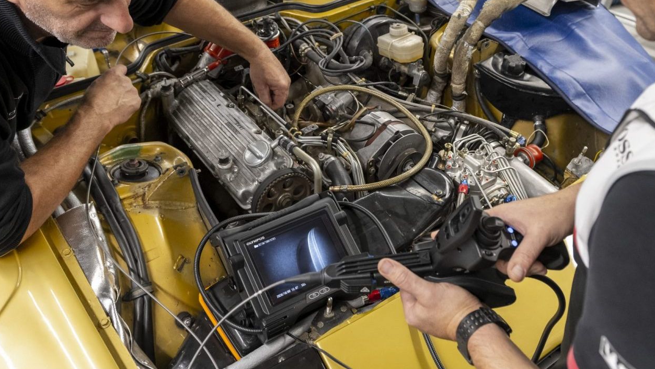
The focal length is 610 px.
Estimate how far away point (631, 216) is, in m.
0.57
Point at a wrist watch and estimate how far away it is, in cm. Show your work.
Position in the image: (474, 325)
Opposite edges: (459, 343), (495, 312)
Apparent size = √((495 − 459)² + (343 − 312)²) = 48 px
Actual size ≈ 6.2 cm
Depth = focal length × actual size / apparent size = 610 × 6.2 / 48 = 78.8 cm
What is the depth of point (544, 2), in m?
1.43
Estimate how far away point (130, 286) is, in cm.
110.2
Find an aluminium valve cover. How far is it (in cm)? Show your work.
Position in the image: (226, 141)
Opposite edges: (181, 90), (263, 180)
Apparent size = √((263 − 181)² + (180 − 90)²) = 122 px
Actual size ≈ 26.0 cm
Depth = focal length × actual size / apparent size = 610 × 26.0 / 122 = 130.0 cm
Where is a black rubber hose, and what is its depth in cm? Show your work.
Position in the image: (127, 249)
Opposite edges: (95, 160), (153, 355)
Apparent size = √((153 − 95)² + (355 − 160)²) = 203 px
Actual size ≈ 37.6 cm
Depth = focal length × actual size / apparent size = 610 × 37.6 / 203 = 113.0 cm
